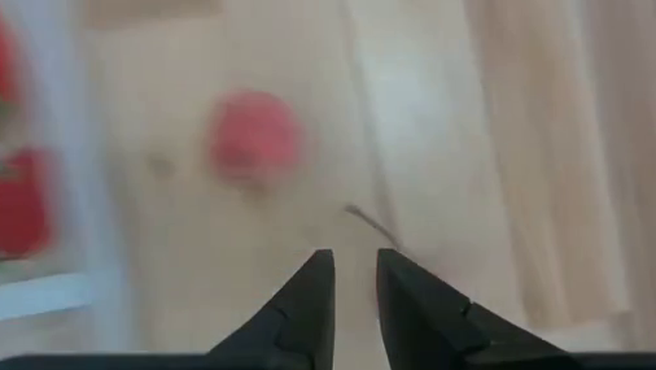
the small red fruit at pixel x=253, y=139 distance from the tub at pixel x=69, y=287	8.2 cm
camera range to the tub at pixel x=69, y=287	14.0 cm
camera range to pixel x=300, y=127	14.9 cm
